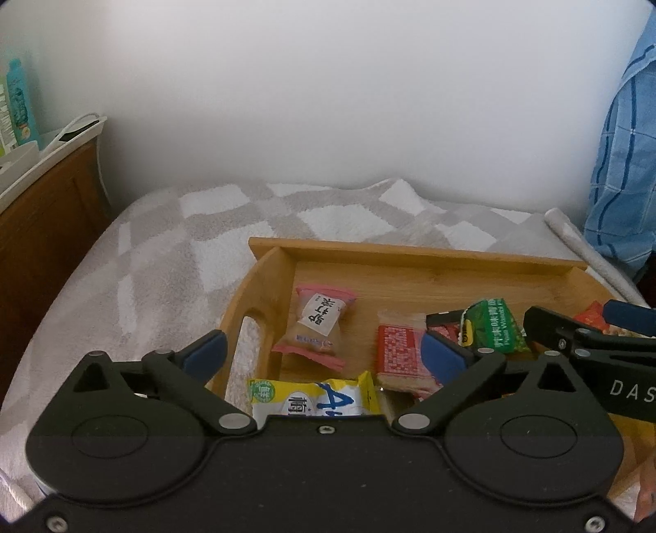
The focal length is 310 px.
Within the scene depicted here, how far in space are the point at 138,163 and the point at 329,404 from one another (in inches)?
18.74

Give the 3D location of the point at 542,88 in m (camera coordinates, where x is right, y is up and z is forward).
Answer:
(0.312, 0.247, 0.308)

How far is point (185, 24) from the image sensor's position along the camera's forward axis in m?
0.284

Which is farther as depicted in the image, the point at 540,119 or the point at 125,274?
the point at 540,119

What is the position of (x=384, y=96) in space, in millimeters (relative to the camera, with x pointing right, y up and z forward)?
(76, 213, 358)

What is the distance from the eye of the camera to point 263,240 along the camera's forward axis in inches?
10.34

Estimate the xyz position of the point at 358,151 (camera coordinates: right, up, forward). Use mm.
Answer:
(46, 153, 412)

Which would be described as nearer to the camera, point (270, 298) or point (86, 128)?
point (270, 298)

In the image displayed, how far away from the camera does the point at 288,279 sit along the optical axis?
0.247m

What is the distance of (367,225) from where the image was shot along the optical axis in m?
0.349

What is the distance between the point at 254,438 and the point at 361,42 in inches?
15.87

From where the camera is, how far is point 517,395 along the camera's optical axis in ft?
0.200

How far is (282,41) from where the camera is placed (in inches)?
12.26

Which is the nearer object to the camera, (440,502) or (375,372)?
(440,502)

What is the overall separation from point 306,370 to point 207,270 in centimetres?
13.9

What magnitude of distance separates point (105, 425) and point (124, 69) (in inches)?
19.08

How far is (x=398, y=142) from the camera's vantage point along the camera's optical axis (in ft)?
1.309

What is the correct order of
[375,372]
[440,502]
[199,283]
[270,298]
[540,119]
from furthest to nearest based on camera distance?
[540,119] > [199,283] > [270,298] > [375,372] > [440,502]

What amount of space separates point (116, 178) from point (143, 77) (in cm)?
19.3

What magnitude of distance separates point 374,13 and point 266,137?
0.226 metres

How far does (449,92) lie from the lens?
0.343 meters

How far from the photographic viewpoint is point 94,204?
35.8 cm

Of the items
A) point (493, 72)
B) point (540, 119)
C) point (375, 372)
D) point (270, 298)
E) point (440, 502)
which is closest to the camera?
point (440, 502)
